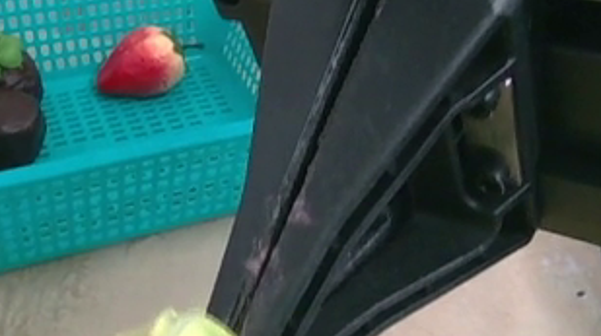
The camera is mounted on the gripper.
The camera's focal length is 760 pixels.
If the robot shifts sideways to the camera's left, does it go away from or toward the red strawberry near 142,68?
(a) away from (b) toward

b

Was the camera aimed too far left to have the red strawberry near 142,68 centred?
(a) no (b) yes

a

